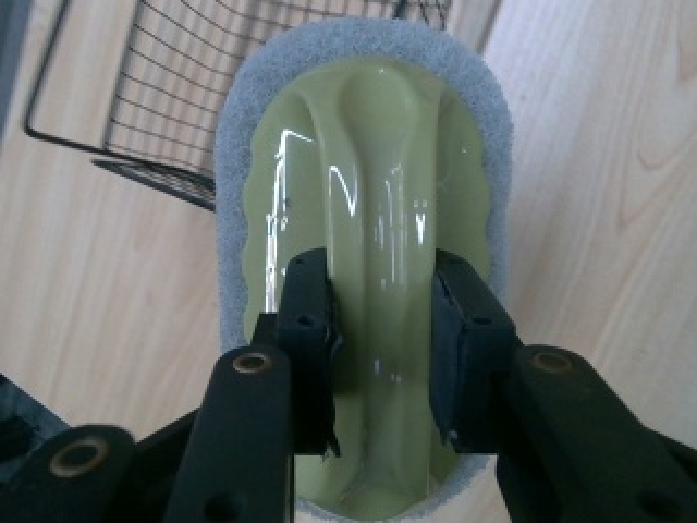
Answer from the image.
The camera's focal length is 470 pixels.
Prompt: Looking at this photo, what's the depth of the spot at pixel (x=129, y=70)? No need to be exact.
Response: About 35 cm

Prompt: Compare the spot at pixel (x=190, y=73) with the spot at pixel (x=502, y=415): which one is closer to the camera?
Response: The spot at pixel (x=502, y=415)

Prompt: camera distance: the spot at pixel (x=282, y=386) less than the spot at pixel (x=271, y=142)? Return a boolean.
Response: True

Prompt: How far back is the spot at pixel (x=53, y=173) relative to the spot at pixel (x=624, y=22), as seen by the camera? No need to be exact.
Response: About 15 cm

Prompt: Between the spot at pixel (x=129, y=70) and the spot at pixel (x=502, y=415), how far is it? No need to be exact.
Response: About 37 cm

